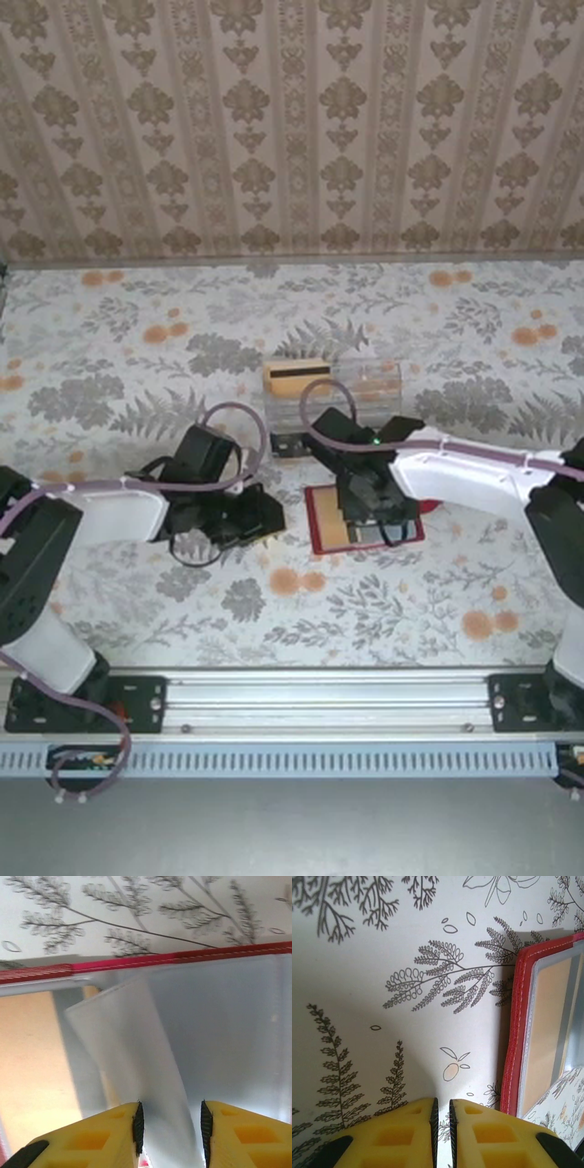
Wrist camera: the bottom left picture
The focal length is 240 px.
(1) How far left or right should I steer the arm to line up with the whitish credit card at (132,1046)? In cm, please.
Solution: left: 1.7 centimeters
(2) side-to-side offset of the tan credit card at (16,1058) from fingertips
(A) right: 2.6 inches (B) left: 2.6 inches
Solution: B
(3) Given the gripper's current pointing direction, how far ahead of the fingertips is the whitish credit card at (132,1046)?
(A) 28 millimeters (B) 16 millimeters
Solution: B
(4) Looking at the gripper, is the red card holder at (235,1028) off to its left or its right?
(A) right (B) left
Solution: A
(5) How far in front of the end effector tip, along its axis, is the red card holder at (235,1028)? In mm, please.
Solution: 25 millimeters
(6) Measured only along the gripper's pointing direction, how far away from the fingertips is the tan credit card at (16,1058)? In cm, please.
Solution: 1.4 centimeters
